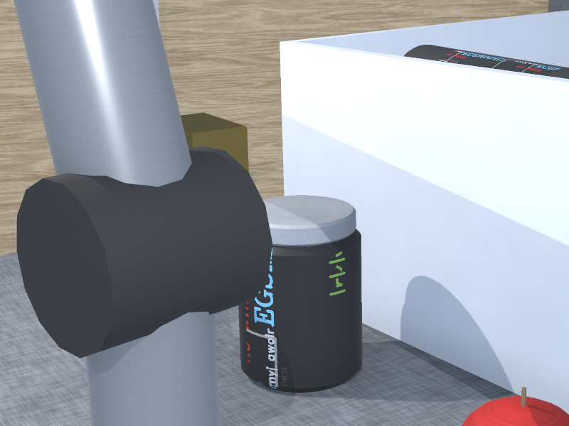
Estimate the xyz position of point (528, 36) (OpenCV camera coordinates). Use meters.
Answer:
(0.241, -0.174, 1.046)

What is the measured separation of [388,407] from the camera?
0.716 metres

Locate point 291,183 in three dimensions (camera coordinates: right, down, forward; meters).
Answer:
(0.006, -0.025, 0.914)

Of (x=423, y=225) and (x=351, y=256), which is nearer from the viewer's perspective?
(x=351, y=256)

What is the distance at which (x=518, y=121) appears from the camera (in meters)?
0.685

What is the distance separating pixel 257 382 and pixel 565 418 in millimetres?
255

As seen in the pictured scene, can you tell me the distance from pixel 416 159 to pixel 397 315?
130mm

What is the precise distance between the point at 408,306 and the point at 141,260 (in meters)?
0.416

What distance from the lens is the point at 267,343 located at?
2.404 feet

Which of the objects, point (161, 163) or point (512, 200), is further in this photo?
point (512, 200)

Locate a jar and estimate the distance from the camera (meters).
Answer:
(306, 299), 0.717 meters

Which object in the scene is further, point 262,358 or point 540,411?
point 262,358

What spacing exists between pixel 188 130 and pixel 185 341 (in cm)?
216.6

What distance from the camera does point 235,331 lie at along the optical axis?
854 mm

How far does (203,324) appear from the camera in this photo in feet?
1.539

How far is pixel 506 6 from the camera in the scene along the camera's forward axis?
11.941 feet

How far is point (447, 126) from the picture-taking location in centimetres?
74.0

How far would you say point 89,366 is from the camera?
1.552ft
